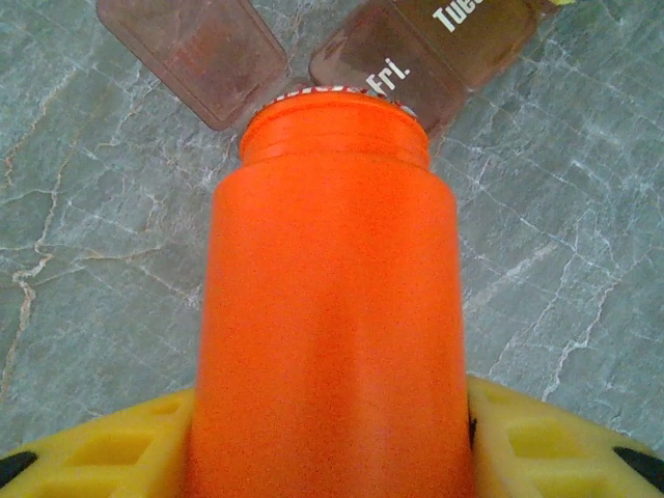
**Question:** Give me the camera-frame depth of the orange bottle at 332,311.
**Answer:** 2.5 inches.

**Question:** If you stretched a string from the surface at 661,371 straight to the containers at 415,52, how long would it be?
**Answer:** 5.8 inches.

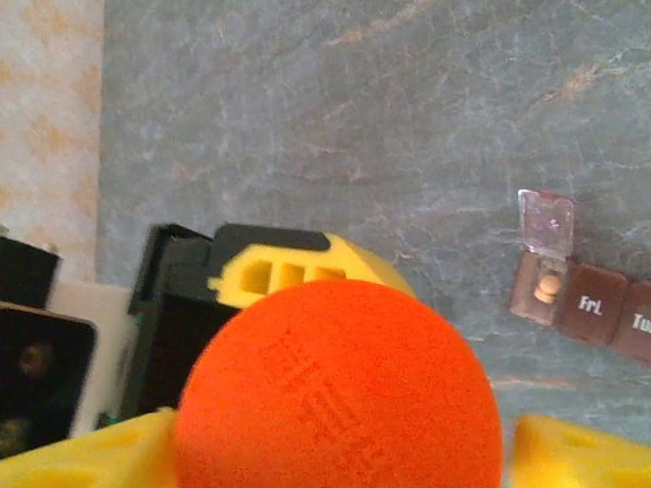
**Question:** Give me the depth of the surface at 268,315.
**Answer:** 3.2 inches.

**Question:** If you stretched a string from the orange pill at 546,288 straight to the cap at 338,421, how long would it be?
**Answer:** 9.2 inches.

